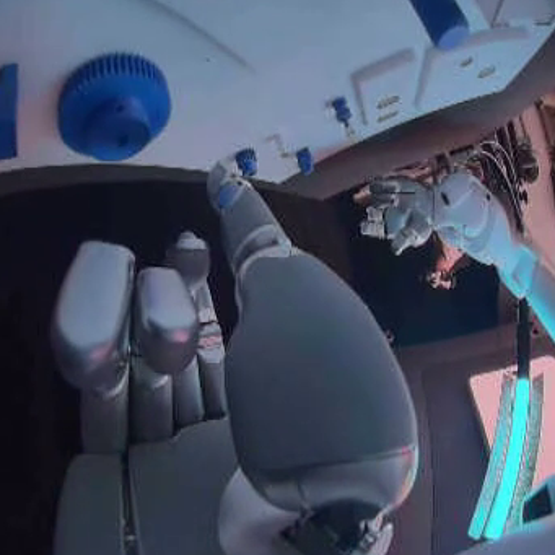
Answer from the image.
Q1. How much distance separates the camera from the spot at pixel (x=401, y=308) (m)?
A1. 2.535 metres

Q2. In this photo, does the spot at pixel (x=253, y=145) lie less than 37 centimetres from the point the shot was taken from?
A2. yep

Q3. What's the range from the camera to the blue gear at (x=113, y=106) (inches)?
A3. 2.8 inches

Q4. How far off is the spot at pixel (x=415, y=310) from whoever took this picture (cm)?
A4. 244.7 centimetres

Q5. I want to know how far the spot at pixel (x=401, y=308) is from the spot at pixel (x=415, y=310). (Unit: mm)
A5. 186 millimetres

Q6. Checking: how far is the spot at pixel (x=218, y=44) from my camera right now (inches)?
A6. 3.3 inches

